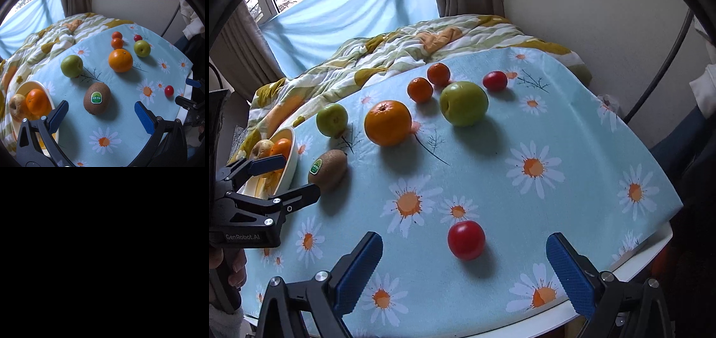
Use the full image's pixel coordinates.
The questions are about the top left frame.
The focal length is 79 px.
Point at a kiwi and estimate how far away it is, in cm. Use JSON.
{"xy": [97, 98], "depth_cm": 13.1}
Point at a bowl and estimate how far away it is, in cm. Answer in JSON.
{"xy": [48, 94], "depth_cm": 13.0}
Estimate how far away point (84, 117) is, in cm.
14.7
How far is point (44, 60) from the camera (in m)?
0.456
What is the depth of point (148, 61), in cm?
21.5
